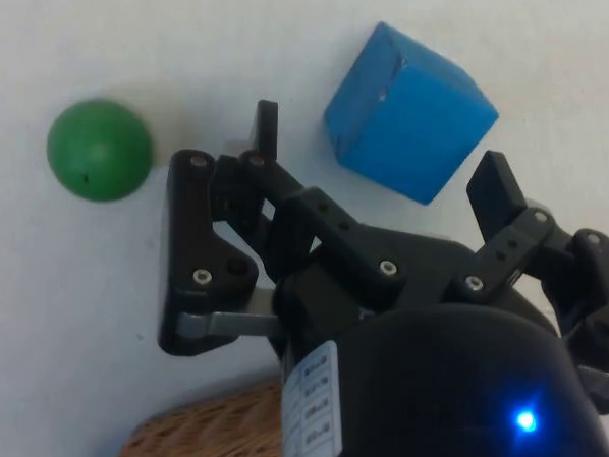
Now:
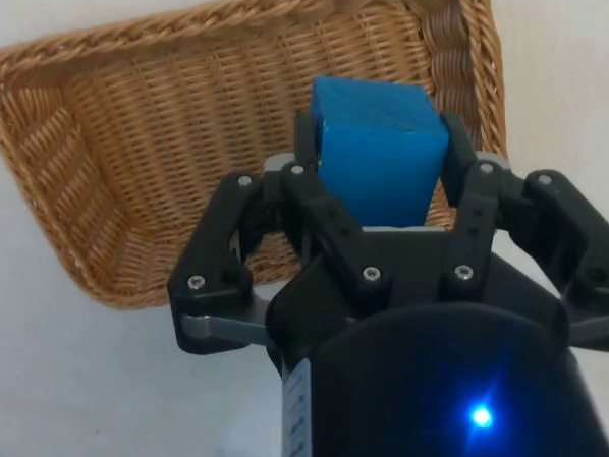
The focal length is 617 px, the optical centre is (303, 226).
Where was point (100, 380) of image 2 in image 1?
out of view
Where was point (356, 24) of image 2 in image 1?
hidden
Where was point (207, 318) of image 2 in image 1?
moved
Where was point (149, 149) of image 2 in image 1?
out of view
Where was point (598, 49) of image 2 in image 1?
out of view
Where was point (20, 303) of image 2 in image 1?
out of view
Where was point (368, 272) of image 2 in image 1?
moved
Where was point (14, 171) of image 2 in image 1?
out of view
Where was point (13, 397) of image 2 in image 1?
out of view
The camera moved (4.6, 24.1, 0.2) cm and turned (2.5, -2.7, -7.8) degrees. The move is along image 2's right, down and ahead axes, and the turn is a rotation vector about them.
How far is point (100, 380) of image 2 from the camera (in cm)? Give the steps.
Same point in image 1: out of view, so can't triangulate
Depth ≈ 57.9 cm
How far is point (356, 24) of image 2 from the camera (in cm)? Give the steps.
Same point in image 1: hidden, so can't triangulate
Depth ≈ 38.3 cm
